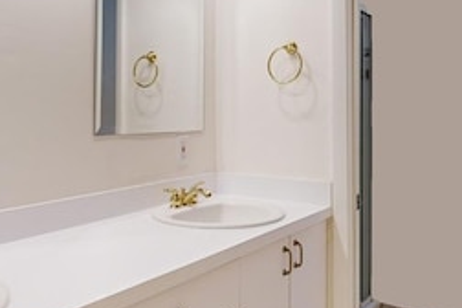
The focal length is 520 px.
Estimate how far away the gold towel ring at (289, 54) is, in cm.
211.3
